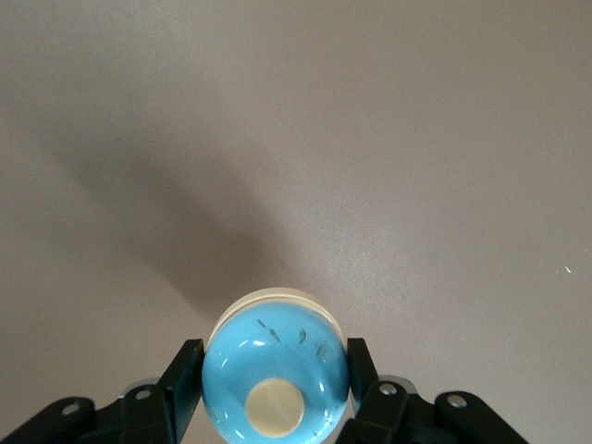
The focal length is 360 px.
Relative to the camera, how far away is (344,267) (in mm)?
251

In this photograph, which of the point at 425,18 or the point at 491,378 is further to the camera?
the point at 491,378

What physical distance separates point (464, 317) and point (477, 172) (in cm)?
10.7

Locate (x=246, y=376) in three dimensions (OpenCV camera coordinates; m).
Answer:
(-0.018, 0.052, 0.121)

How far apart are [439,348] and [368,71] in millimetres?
205

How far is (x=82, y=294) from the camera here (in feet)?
0.769

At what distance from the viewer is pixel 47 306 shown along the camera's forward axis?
23.3 cm

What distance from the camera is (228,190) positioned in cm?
23.9

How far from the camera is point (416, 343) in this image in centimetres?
26.1

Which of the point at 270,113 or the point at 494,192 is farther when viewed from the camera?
the point at 494,192

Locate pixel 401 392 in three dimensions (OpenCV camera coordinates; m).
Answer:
(0.032, 0.053, 0.111)

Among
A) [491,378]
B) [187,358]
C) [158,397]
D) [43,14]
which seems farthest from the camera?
[491,378]

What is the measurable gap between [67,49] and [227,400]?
0.759 ft

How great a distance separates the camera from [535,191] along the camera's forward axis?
0.862 ft

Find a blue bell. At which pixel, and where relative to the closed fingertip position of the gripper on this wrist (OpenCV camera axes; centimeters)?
(275, 376), offset (0.3, -0.8, -4.4)

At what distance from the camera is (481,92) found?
0.253 m

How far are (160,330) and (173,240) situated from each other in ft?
0.203

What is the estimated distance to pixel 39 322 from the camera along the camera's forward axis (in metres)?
0.233
